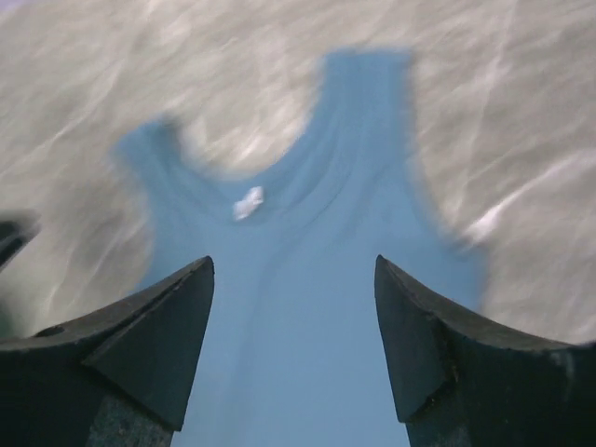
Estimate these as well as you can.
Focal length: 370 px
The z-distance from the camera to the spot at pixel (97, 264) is 42.8cm.
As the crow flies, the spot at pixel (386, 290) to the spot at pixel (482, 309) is 21.5cm.
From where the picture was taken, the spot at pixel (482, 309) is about 29.6cm away.
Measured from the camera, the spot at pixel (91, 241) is 43.0cm away.
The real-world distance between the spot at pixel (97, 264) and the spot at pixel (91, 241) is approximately 2.8cm.
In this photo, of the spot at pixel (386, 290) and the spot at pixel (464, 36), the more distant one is the spot at pixel (464, 36).
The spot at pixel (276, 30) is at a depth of 34.6cm.
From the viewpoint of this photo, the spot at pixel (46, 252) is 45.5cm away.
